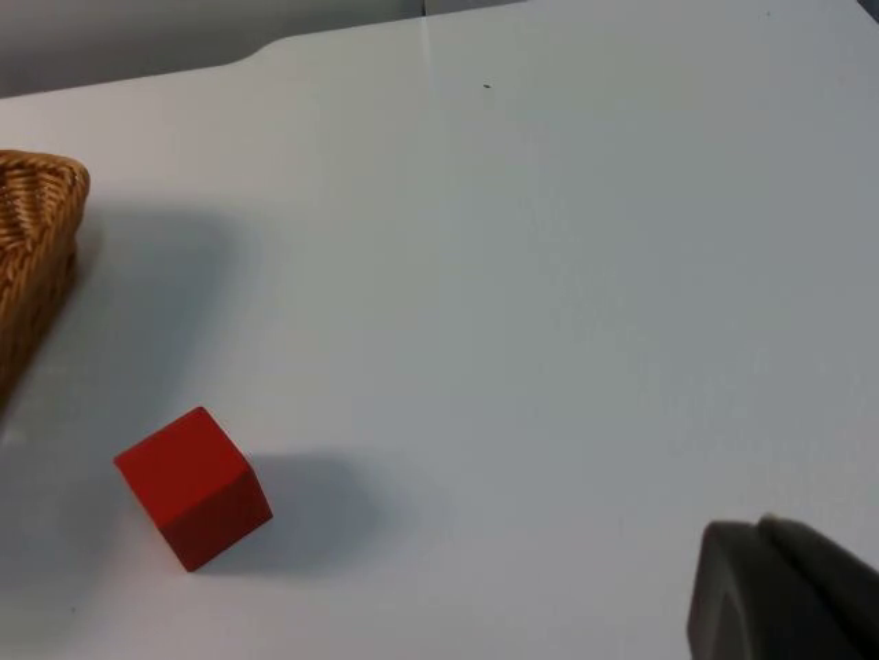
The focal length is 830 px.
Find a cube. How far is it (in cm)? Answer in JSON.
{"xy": [194, 484], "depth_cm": 39.5}
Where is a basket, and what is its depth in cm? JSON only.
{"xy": [35, 248], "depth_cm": 49.1}
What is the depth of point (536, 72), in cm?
67.9
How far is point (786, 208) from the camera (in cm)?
56.1
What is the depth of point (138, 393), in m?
0.499
